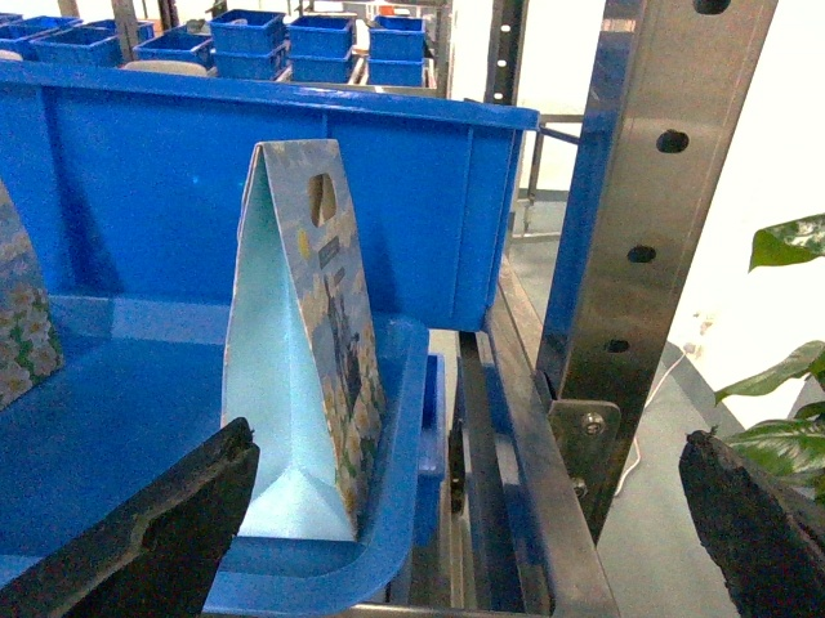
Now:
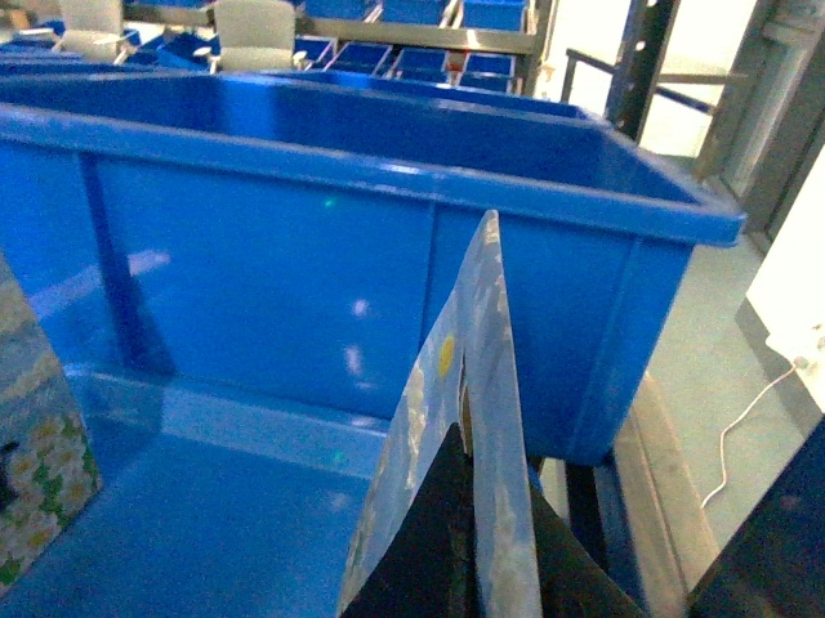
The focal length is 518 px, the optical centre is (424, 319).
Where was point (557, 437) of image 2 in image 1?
[440, 302]
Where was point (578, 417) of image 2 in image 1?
[453, 286]
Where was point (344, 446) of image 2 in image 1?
hidden
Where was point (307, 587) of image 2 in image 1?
hidden
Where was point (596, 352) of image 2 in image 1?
[456, 225]
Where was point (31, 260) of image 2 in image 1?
out of view
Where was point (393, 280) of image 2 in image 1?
hidden
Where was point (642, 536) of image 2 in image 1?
[503, 354]
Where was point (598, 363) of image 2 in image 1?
[460, 235]
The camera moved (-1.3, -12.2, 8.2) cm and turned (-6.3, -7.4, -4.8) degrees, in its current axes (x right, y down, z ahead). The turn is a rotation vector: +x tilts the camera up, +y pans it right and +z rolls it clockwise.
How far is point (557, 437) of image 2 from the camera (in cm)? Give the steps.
Match in image 1: (440, 302)
Lens distortion: small
With the camera's turn undone = (440, 302) rotated by (6.3, 7.4, 4.8) degrees = (512, 248)
Disparity in y = 248 − 437 = -189 px
Pixels from centre = 248 − 319 = -71 px
Depth = (focal length × move down − pixels from centre × move ahead) ÷ disparity = (518 × (-12.2) − (-71) × 8.2) ÷ (-189) = (-6319.6 − (-582.2)) ÷ (-189) = -5737.4 ÷ (-189) = 30.4 cm
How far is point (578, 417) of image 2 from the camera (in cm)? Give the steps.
Match in image 1: (453, 286)
Lens distortion: small
With the camera's turn undone = (453, 286) rotated by (6.3, 7.4, 4.8) degrees = (527, 233)
Disparity in y = 233 − 417 = -184 px
Pixels from centre = 233 − 319 = -86 px
Depth = (focal length × move down − pixels from centre × move ahead) ÷ disparity = (518 × (-12.2) − (-86) × 8.2) ÷ (-184) = (-6319.6 − (-705.2)) ÷ (-184) = -5614.4 ÷ (-184) = 30.5 cm
